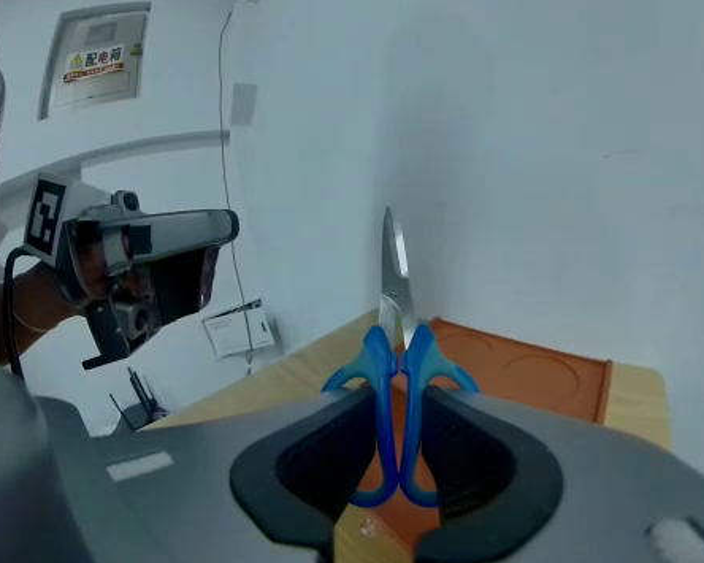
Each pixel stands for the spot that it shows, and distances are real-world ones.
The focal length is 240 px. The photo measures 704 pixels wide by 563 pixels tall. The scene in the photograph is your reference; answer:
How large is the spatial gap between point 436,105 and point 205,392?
149.9 centimetres

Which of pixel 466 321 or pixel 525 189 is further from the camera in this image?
pixel 466 321

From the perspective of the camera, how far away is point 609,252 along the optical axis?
0.203 m

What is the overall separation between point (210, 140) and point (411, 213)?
104.4cm

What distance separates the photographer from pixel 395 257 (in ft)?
0.424

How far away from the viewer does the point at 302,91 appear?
2.031 ft

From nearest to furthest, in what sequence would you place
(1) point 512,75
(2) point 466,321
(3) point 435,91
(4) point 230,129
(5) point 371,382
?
(5) point 371,382, (1) point 512,75, (3) point 435,91, (2) point 466,321, (4) point 230,129

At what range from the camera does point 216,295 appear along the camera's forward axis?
110.3cm

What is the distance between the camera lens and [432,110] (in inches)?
13.56

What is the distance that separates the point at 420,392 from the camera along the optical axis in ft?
0.317

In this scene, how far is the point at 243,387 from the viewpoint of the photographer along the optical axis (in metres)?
0.415

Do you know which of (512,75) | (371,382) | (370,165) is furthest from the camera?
(370,165)

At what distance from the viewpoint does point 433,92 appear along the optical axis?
12.94 inches

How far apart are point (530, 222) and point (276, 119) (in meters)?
0.906

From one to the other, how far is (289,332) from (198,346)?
18.35 inches

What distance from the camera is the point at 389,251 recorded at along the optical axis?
5.16 inches

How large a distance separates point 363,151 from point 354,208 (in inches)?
5.62

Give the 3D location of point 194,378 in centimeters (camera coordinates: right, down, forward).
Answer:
(-80.5, 48.1, 110.0)

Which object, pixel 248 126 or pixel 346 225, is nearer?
pixel 346 225

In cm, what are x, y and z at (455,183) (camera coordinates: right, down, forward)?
(17.3, -16.9, 36.0)

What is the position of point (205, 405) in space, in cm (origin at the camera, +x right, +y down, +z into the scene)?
(-26.4, 21.5, 38.1)

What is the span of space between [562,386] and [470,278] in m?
0.257
